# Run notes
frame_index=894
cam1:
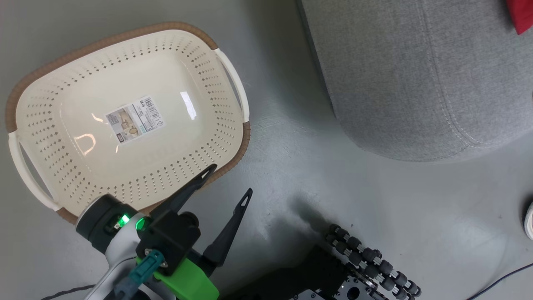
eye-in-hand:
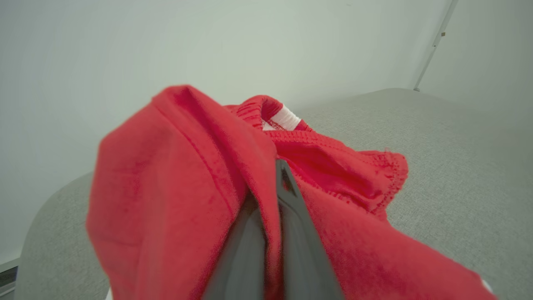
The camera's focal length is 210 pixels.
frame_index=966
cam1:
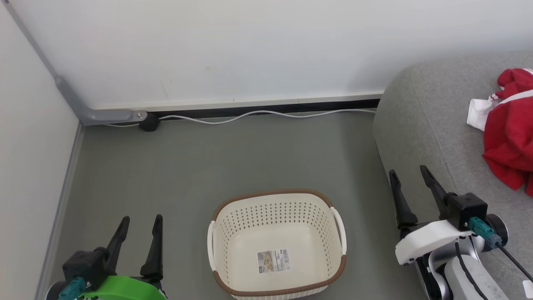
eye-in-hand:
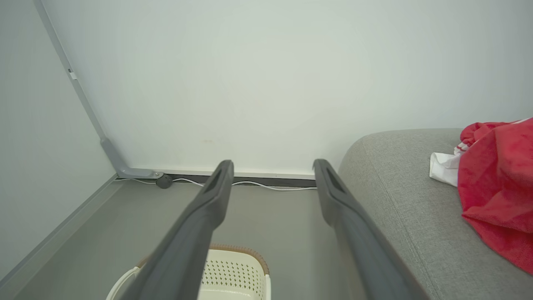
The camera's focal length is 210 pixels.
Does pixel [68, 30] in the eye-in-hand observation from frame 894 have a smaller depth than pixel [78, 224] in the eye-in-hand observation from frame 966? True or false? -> true
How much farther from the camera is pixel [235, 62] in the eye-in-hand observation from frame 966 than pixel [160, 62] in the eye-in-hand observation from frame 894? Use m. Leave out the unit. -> 0.190
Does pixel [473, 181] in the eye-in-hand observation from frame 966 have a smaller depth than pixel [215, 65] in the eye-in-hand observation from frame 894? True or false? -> true
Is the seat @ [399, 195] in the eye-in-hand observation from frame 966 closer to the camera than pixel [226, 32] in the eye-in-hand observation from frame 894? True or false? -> true
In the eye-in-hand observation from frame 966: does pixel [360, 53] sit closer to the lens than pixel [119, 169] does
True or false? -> true
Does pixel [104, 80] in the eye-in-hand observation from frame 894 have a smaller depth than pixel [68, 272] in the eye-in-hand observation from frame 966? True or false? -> true
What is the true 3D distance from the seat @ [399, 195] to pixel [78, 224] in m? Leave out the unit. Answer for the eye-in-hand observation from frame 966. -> 0.865
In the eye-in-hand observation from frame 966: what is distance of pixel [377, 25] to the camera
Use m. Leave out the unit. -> 0.446
